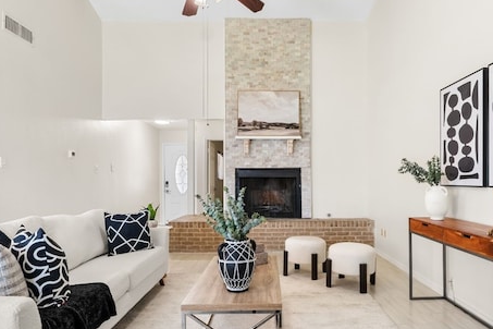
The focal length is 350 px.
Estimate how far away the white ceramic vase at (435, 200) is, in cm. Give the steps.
Edges: (436, 185), (436, 220)
True span ≈ 30.5 cm
Span in the image = 220 − 185 = 35 px
Distance from the camera = focal length × true span ÷ span in the image = 350 × 30.5 ÷ 35 = 305.0 cm
